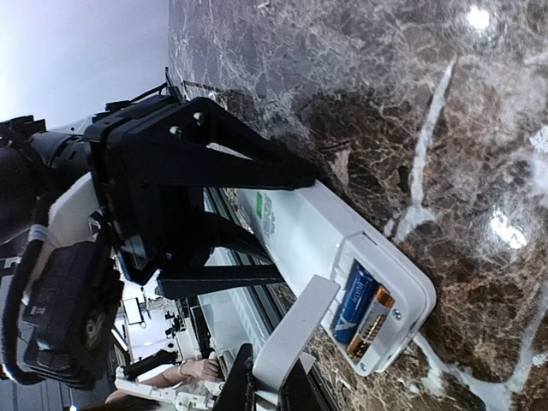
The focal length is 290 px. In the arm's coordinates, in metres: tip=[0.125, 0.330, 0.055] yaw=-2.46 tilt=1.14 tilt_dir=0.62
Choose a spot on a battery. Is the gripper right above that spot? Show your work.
Battery: pixel (362, 288)
Going straight down, the gripper lands at: (343, 324)
Offset right in the picture ≈ 0.006 m
Offset up in the picture ≈ 0.021 m
Picture right, in the arm's axes = (cos(yaw), sin(yaw)) = (cos(-2.46), sin(-2.46)) = (-0.777, -0.630)
Picture up, in the arm's axes = (-sin(yaw), cos(yaw)) = (0.630, -0.777)
Move = offset right × picture right + offset up × picture up = 0.006 × (-0.777, -0.630) + 0.021 × (0.630, -0.777) = (0.009, -0.020) m
Goal = tip + move = (0.125, 0.330) + (0.009, -0.020) = (0.134, 0.310) m
Length of the move = √(0.009² + (-0.020)²) = 0.022 m
Lined up (within 0.02 m)? 0.022 ≥ 0.02, so no
